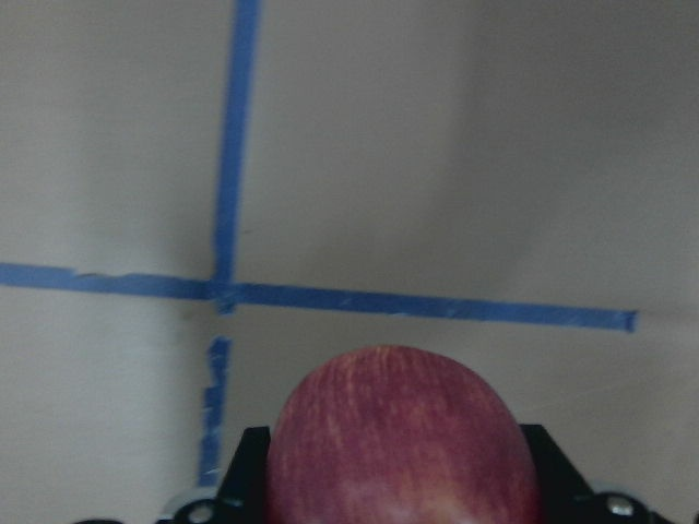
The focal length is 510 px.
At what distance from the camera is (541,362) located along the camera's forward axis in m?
0.25

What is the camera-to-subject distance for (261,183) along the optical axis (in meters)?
0.21

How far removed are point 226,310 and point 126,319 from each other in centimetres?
4.4

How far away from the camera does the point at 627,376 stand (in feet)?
0.83

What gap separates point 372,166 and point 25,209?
0.15 meters

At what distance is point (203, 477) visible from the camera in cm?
25.1

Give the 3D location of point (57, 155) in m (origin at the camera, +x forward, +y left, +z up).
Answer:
(0.206, 0.120, 0.044)

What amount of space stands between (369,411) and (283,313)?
98 millimetres

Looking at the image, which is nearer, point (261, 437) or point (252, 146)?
point (261, 437)

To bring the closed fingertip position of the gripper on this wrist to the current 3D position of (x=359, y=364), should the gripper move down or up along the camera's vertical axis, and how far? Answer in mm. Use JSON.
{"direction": "up", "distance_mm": 26}

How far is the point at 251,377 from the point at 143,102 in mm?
129

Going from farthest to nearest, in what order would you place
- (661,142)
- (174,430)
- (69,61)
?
1. (174,430)
2. (661,142)
3. (69,61)

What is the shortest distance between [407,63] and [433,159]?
4.0cm

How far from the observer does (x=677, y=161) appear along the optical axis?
22.5cm

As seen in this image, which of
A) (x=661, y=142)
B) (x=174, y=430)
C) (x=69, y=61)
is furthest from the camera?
(x=174, y=430)

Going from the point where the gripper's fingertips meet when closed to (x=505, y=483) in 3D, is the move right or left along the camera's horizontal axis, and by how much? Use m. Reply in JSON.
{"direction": "right", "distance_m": 0.026}

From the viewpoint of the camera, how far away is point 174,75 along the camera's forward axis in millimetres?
201

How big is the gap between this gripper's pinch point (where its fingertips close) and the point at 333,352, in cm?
8.2

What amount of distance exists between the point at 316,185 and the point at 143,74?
0.263ft

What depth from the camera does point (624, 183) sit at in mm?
226

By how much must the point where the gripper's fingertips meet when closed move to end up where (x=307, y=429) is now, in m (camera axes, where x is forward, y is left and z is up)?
(-0.014, 0.025, 0.010)

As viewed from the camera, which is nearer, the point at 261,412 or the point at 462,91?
the point at 462,91

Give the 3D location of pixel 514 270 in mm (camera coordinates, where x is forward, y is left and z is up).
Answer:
(233, -75, -3)

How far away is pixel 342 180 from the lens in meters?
0.22

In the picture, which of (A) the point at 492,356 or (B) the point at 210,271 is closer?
(B) the point at 210,271

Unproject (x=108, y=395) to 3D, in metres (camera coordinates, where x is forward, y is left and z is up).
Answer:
(0.235, 0.113, -0.061)

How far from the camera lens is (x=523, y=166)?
8.68 inches
